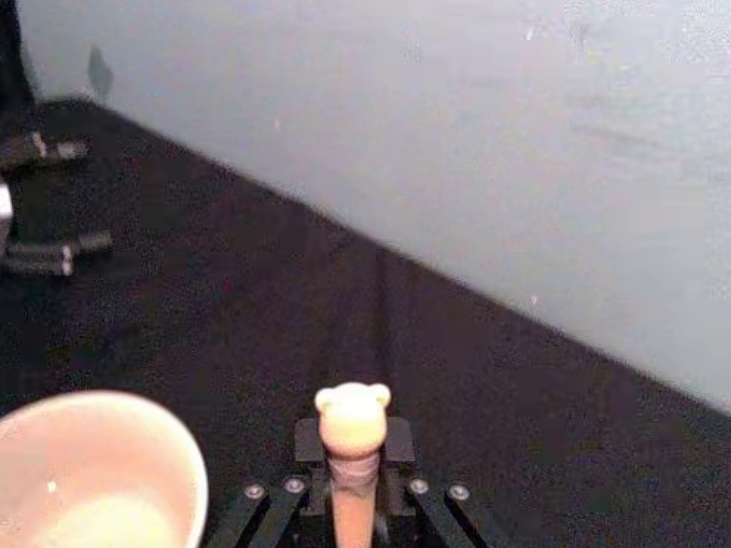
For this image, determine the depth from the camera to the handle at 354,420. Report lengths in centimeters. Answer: 14.1 cm
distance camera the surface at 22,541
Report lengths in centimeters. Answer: 29.0 cm
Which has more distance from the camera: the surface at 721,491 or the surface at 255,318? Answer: The surface at 255,318
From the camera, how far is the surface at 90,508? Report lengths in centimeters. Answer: 31.1 cm
